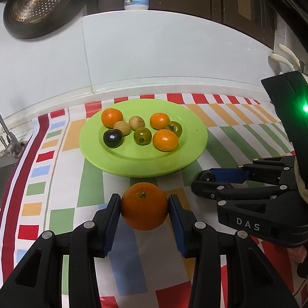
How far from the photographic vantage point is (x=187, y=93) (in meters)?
0.370

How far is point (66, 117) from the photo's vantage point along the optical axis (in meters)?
0.301

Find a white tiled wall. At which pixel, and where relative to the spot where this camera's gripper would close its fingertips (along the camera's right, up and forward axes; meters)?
[169,47], offset (0.052, 0.303, 0.159)

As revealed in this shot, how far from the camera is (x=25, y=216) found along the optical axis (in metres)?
0.129

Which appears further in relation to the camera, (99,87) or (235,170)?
(99,87)

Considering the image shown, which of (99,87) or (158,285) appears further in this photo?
(99,87)

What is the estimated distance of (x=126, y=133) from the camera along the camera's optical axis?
235 mm

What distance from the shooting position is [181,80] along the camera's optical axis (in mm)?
357

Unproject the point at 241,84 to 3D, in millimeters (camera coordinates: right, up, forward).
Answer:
(312, 248, 404)

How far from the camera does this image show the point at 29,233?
0.373 feet

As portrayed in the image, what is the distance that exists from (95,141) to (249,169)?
8.81 inches

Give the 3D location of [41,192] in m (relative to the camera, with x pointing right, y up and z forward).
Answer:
(-0.165, -0.055, 0.162)

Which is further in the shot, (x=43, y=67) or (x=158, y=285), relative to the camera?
(x=43, y=67)

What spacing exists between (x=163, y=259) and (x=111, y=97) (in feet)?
1.112

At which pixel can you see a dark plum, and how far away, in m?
(112, 139), 0.211 m

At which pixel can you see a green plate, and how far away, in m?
(98,151), 0.203 m

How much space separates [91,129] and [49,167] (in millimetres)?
100

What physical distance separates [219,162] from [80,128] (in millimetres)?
272

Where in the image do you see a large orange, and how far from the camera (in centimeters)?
[144,205], 10.0 centimeters

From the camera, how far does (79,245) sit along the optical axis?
2.12 inches

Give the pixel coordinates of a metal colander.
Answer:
(37, 17)

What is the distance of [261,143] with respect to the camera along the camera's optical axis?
0.829ft
